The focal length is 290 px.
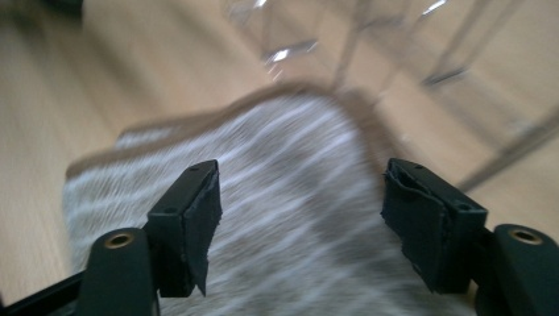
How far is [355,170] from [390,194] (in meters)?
0.088

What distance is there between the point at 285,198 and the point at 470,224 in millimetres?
108

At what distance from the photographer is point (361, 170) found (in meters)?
0.182

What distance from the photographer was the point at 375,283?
143mm

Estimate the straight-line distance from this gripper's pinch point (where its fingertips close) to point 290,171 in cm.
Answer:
6.4

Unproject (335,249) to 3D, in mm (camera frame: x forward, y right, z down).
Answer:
(151, 30, 49)

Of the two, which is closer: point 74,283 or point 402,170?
point 74,283

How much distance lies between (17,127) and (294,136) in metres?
0.176

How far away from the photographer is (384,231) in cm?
15.9

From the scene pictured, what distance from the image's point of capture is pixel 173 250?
6.7cm

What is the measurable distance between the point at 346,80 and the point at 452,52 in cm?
12.0

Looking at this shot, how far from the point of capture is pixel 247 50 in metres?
0.241

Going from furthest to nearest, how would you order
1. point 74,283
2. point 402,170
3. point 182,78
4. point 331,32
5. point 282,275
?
point 331,32 → point 182,78 → point 282,275 → point 402,170 → point 74,283

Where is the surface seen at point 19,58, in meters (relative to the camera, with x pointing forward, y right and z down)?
(0.215, -0.196, -0.075)

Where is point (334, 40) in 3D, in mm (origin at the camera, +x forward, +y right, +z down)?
(259, 50, -107)

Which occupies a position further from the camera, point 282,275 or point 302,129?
point 302,129

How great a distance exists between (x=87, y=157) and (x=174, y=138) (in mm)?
51

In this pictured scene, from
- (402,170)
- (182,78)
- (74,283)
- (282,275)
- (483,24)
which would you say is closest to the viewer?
(74,283)

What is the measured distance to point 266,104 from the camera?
0.207 meters

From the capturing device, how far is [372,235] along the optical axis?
0.516 ft

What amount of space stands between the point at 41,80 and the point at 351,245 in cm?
23.8

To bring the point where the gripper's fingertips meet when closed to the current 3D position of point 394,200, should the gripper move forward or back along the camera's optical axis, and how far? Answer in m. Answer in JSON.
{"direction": "back", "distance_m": 0.020}

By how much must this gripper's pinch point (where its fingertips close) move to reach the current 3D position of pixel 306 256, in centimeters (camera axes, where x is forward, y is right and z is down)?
(3.6, 0.5, 4.4)

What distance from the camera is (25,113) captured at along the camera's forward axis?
0.187m

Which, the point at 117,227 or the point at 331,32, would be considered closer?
the point at 117,227

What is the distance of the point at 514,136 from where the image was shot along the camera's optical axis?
21.0cm

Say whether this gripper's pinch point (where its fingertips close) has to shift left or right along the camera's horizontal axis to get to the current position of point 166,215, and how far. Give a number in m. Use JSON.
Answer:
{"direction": "left", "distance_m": 0.034}
